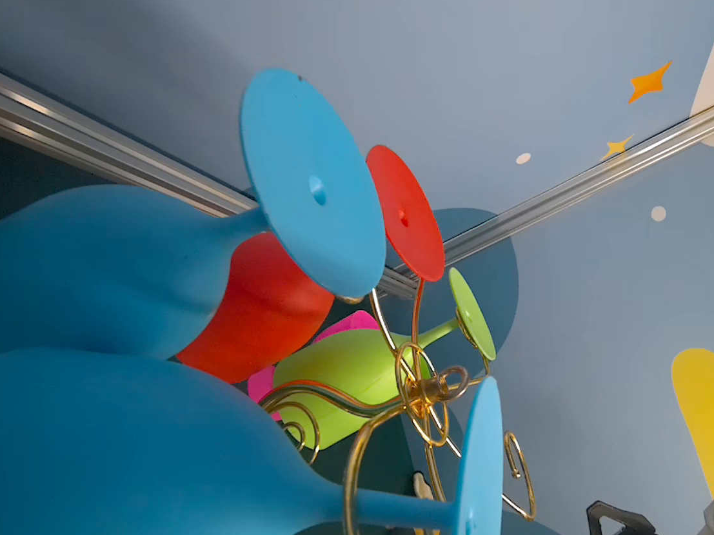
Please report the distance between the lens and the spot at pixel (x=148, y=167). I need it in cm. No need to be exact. 49
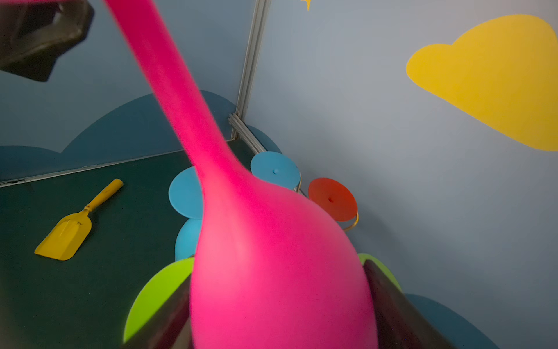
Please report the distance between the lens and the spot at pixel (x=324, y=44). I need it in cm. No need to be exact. 54
